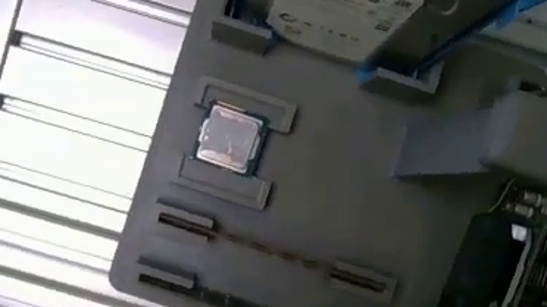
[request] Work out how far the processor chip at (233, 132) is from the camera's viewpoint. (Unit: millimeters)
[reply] 333 mm
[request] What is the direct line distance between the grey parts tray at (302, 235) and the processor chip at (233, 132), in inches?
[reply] 2.9 in
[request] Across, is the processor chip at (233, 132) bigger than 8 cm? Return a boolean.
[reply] false
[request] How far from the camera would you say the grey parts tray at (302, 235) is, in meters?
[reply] 0.347 m
